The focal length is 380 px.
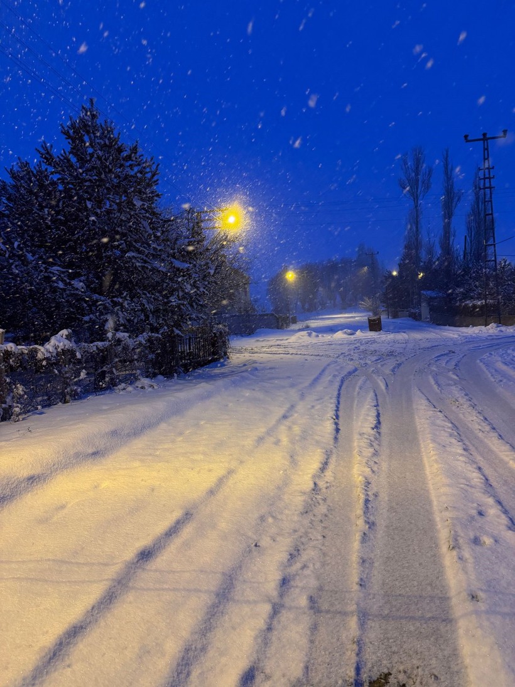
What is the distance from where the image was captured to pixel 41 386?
7473mm

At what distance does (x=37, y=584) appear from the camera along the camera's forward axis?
270 centimetres

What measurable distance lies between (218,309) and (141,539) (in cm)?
1894

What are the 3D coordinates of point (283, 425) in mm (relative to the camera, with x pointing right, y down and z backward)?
(442, 1389, -6410)

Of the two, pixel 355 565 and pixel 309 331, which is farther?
pixel 309 331

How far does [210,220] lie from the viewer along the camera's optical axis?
15.1 m

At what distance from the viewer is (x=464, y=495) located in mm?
3762

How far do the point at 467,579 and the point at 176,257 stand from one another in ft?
37.9

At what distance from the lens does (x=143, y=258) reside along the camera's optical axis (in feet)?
35.5

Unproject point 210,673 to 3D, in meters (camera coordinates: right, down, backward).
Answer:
(-0.25, 1.76, -2.02)

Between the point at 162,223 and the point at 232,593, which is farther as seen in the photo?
the point at 162,223

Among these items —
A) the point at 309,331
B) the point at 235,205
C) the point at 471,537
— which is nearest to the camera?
the point at 471,537

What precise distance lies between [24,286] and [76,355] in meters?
3.95

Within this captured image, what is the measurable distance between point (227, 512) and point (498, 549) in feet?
7.43

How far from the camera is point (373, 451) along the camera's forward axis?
5070mm

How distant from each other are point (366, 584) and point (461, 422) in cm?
433

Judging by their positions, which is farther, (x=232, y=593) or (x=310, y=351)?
(x=310, y=351)

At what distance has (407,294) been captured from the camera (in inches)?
2322

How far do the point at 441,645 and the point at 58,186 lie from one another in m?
13.1

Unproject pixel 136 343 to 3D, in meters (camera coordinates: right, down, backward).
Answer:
(-3.14, 0.01, -9.82)

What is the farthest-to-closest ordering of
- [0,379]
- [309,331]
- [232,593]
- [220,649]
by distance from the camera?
[309,331], [0,379], [232,593], [220,649]

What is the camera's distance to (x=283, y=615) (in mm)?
2379

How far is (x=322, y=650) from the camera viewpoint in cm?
214
